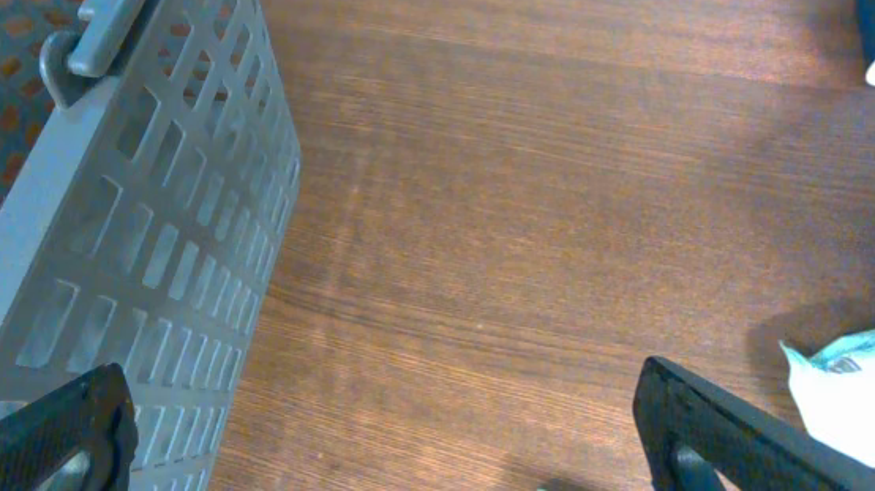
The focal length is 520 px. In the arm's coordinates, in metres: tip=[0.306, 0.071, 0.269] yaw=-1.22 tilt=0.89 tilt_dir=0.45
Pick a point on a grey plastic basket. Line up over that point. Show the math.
Grey plastic basket: at (120, 270)
Going straight down, the gripper lands at: (436, 429)
Offset right in the picture ≈ -0.108 m
Offset up in the picture ≈ 0.048 m
Picture right, in the arm's axes = (cos(yaw), sin(yaw)) = (cos(-1.22), sin(-1.22)) = (0.344, -0.939)
Picture up, in the arm's axes = (-sin(yaw), cos(yaw)) = (0.939, 0.344)
Move = offset right * picture right + offset up * picture up = -0.108 * (0.344, -0.939) + 0.048 * (0.939, 0.344) = (0.008, 0.118) m
Goal = tip + move = (0.306, 0.071) + (0.008, 0.118) = (0.314, 0.189) m
Length of the move = sqrt(0.008^2 + 0.118^2) = 0.118 m
Already lined up (within 0.02 m)? 0.118 >= 0.02, so no
